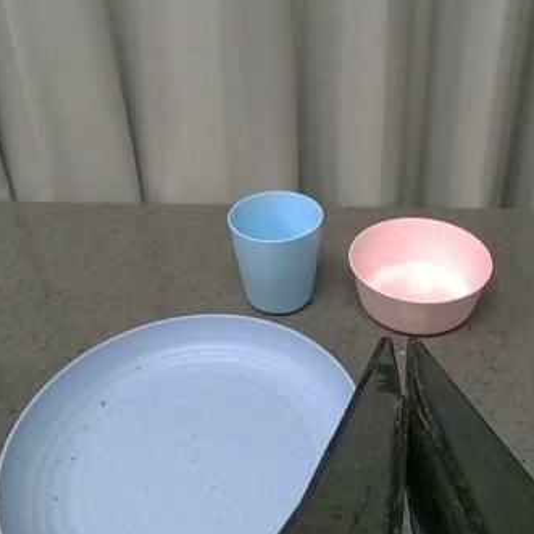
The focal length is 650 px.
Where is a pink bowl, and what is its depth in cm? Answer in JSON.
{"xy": [421, 275], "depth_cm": 58.2}
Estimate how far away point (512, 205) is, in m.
0.74
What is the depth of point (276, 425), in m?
0.43
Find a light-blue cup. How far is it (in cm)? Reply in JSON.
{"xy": [276, 252], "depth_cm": 49.5}
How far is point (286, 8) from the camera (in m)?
0.60
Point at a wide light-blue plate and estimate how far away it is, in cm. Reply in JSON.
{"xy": [176, 452], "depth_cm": 41.2}
